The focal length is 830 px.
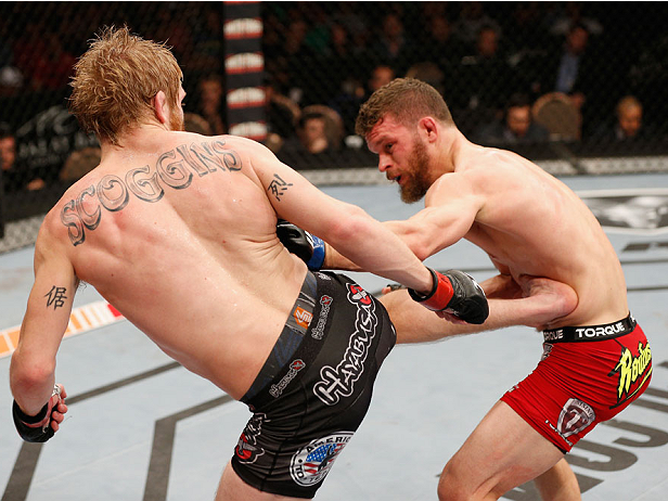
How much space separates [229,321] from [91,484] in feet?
4.74

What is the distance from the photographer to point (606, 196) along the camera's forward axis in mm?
6318

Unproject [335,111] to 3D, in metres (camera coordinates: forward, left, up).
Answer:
(7.52, -0.01, 1.26)

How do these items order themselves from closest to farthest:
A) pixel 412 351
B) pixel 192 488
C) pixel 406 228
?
pixel 406 228 → pixel 192 488 → pixel 412 351

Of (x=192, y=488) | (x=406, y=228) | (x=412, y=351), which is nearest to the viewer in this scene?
(x=406, y=228)

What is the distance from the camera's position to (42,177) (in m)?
6.61

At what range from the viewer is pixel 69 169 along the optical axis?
6.59m

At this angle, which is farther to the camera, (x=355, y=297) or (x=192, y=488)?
(x=192, y=488)

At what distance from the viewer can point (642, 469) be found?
2.95m

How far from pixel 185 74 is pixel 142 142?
5.76 metres

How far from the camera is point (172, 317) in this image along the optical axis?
185 centimetres

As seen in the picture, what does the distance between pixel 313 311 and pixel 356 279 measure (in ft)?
10.1

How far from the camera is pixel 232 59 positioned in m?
5.84

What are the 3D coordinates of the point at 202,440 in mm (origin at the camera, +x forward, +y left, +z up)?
(3266, 518, -748)

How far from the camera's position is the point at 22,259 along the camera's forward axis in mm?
5698

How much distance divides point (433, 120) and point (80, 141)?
4868 mm

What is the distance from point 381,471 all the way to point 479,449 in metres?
0.84

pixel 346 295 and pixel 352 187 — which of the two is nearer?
pixel 346 295

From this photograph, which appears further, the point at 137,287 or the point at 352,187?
the point at 352,187

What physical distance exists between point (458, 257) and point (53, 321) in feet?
12.3

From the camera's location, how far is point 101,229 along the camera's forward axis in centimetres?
182

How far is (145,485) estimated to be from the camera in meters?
2.95

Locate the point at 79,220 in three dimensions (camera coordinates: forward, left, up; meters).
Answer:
(1.82, 0.56, 0.07)
